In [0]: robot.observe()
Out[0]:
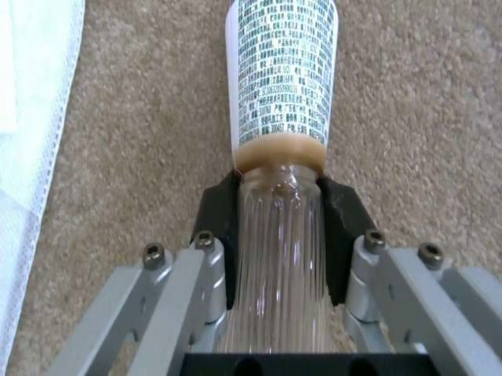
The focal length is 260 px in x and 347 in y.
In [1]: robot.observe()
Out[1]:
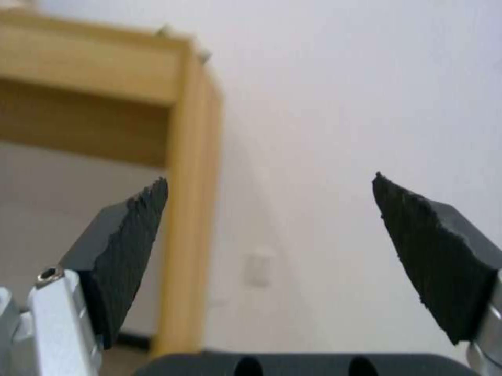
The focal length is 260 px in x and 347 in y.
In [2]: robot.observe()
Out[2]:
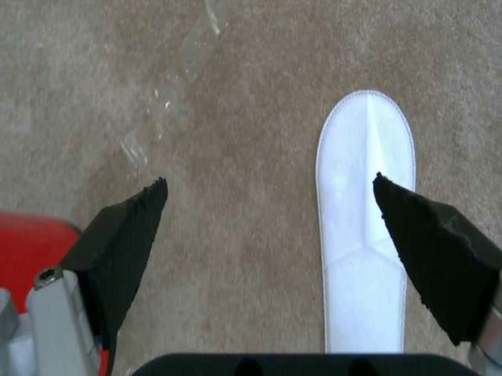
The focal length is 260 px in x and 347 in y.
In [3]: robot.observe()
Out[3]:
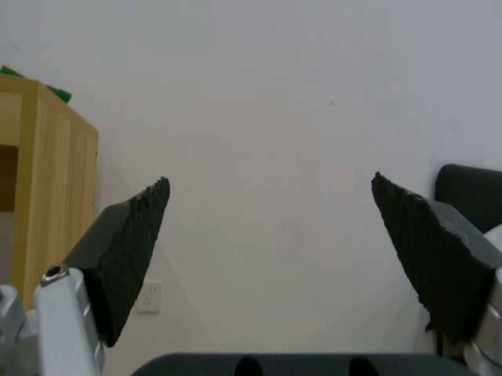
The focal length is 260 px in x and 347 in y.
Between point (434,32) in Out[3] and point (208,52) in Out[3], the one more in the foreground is point (208,52) in Out[3].
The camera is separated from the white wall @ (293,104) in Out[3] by 110 cm.
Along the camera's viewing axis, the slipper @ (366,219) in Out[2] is 31 cm out.
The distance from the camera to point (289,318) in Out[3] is 111 cm.
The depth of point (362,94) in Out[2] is 32 cm.
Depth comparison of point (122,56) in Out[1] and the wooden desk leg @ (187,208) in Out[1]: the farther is the wooden desk leg @ (187,208) in Out[1].
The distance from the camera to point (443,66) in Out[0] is 17 cm.
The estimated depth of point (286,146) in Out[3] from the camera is 110 cm.
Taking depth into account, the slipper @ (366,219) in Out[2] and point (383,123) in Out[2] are 9 cm apart.
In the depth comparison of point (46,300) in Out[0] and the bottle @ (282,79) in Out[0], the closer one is the bottle @ (282,79) in Out[0].
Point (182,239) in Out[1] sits 54 cm from the camera.
